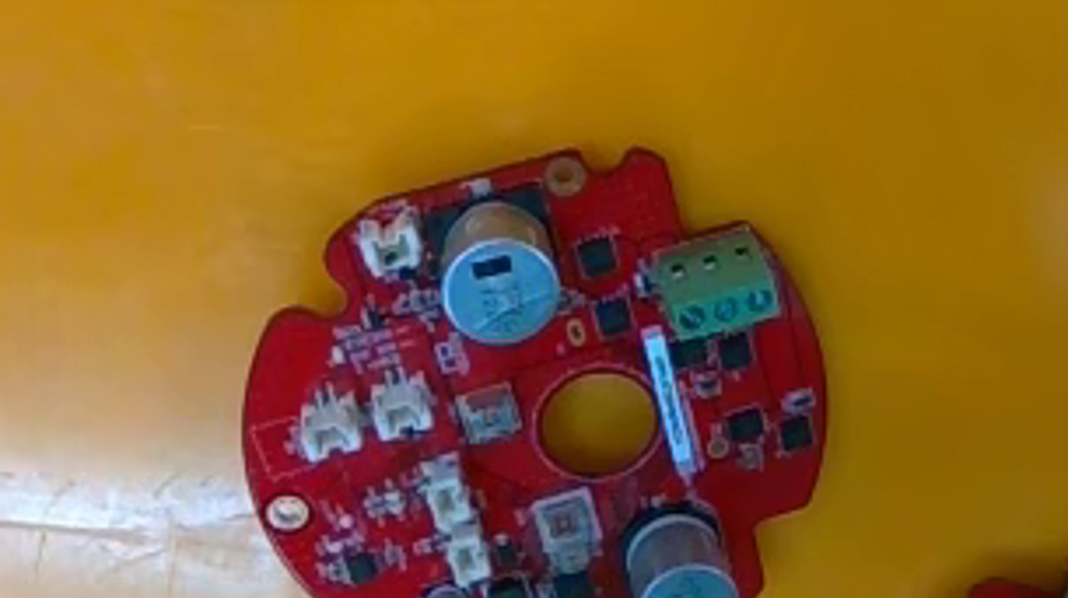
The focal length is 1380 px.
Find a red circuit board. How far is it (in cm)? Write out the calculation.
Pixel: (365, 540)
Opposite edges: (254, 491), (817, 343)
Size in pixels = √((817 − 254)² + (491 − 343)²) = 582 px
Real size ≈ 9.1 cm
Distance = focal length × real size / size in pixels = 1380 × 9.1 / 582 = 21.6 cm
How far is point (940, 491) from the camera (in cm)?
23.7
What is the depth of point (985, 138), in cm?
21.1
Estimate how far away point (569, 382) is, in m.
0.218
